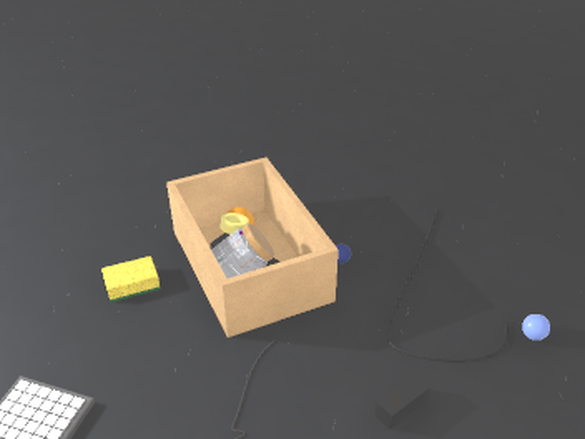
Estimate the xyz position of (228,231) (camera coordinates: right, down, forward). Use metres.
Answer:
(-0.115, 0.023, 1.168)

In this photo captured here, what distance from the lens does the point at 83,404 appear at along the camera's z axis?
94.6 centimetres

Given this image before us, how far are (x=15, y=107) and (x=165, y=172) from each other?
0.51m

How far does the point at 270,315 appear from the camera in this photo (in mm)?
1079

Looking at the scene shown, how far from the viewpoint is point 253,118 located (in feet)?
5.33

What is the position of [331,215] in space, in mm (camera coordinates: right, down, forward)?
(79, -8, 1322)

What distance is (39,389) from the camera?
967 millimetres

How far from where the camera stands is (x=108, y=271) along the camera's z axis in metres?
1.14

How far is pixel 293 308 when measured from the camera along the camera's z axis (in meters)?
1.09

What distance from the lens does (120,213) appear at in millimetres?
1327

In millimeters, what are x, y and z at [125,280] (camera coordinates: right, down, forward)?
(-290, 106, 1124)

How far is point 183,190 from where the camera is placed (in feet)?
3.99

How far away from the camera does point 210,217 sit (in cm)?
128.1
